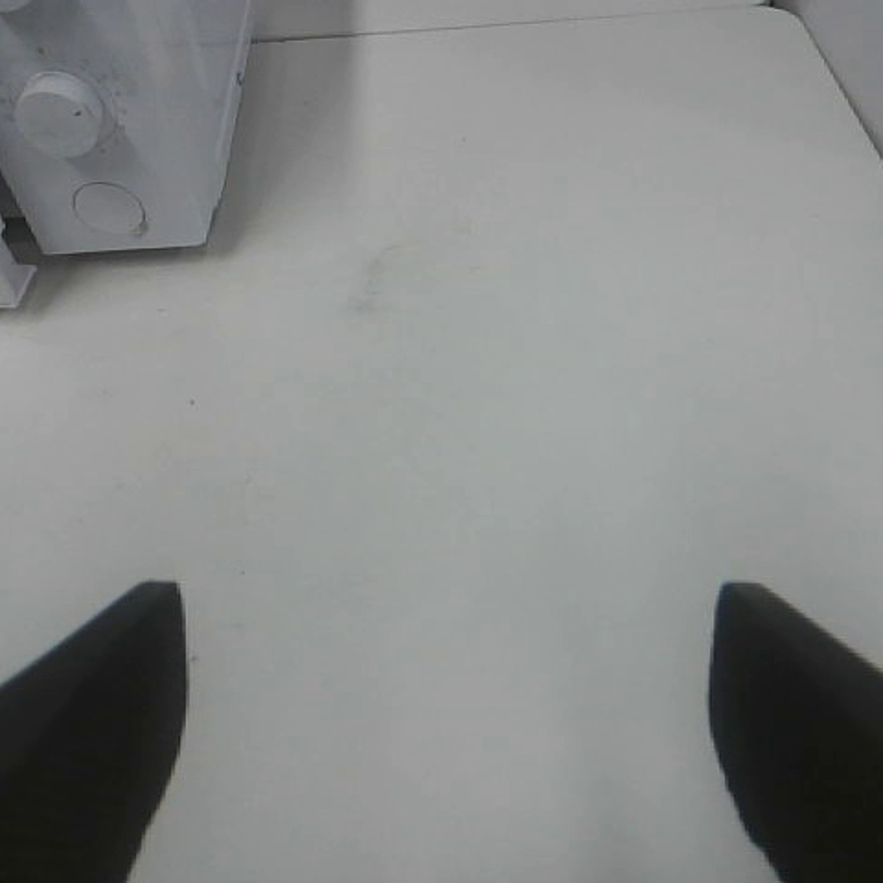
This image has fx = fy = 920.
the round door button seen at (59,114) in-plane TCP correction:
left 0.175 meters, up 0.044 meters
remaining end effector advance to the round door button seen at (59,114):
0.356 meters
